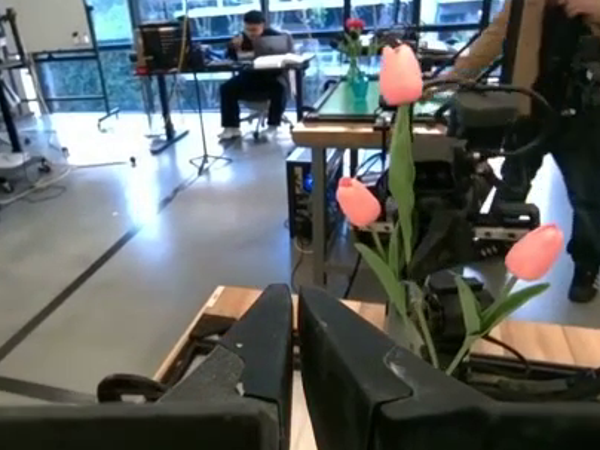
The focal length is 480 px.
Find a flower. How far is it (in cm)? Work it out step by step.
Pixel: (400, 76)
Endpoints: (397, 48), (403, 105)
Span in the image = √((403 - 397)² + (105 - 48)²) = 57 px
Physical span ≈ 4.5 cm
Distance from the camera = focal length × physical span / span in the image = 480 × 4.5 / 57 = 37.9 cm
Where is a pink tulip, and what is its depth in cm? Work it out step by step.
Pixel: (535, 251)
Endpoints: (514, 275), (559, 230)
Span in the image = √((559 - 514)² + (275 - 230)²) = 64 px
Physical span ≈ 5.4 cm
Distance from the camera = focal length × physical span / span in the image = 480 × 5.4 / 64 = 40.5 cm
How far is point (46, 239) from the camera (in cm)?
308.7
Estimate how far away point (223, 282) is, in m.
2.486
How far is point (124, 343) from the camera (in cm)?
209.8
